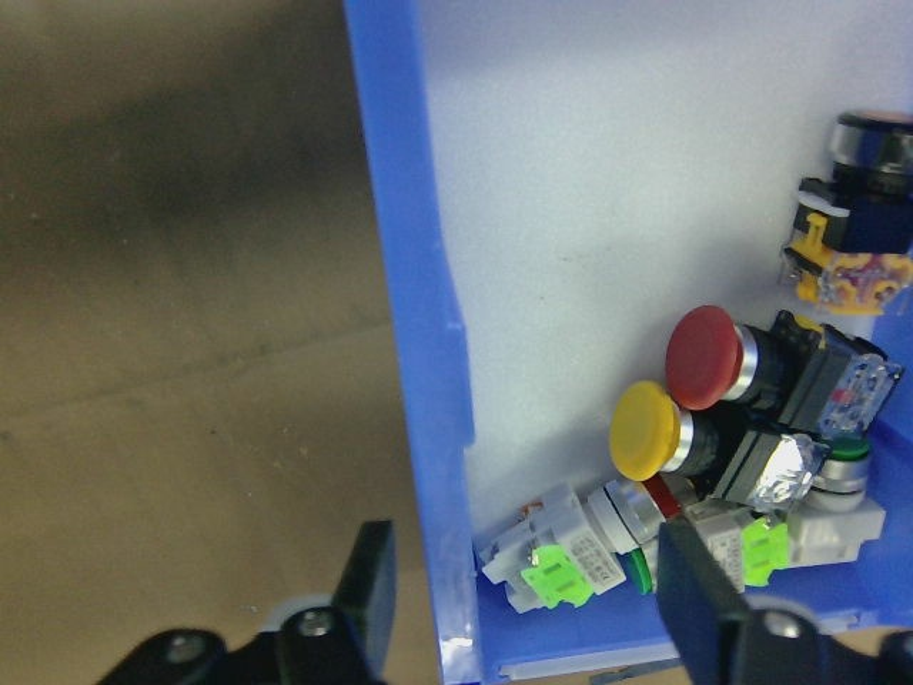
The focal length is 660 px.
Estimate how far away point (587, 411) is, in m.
0.293
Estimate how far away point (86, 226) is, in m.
0.246
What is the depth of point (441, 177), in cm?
24.8
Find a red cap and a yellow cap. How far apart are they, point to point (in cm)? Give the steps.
Red cap: at (705, 346), depth ≈ 25.9 cm
Yellow cap: at (645, 420), depth ≈ 26.8 cm
Gap across the image ≈ 3.7 cm
Depth gap = 26.8 - 25.9 = 0.9 cm
Total distance = √(gap across the image² + depth gap²) = √(3.7² + 0.9²) = 3.8 cm
